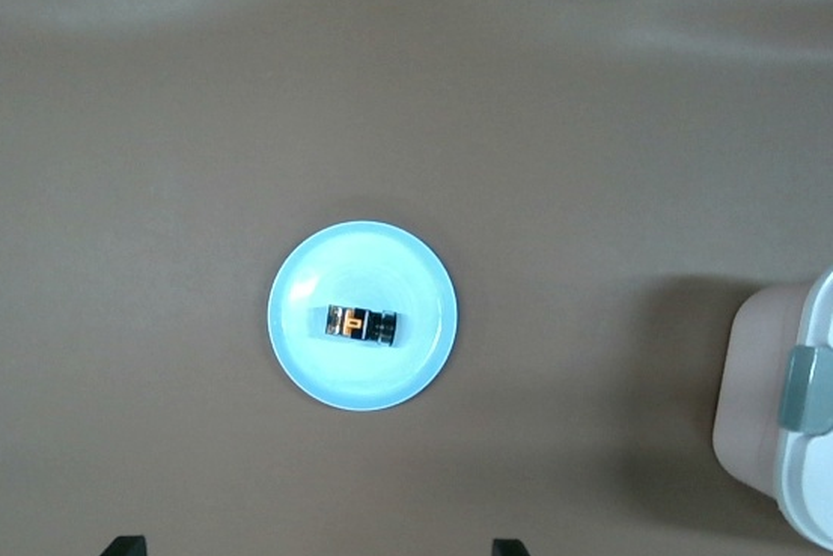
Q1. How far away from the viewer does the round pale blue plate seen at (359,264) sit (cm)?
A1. Its depth is about 58.5 cm.

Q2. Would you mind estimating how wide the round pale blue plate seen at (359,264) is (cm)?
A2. The round pale blue plate seen at (359,264): about 18.6 cm.

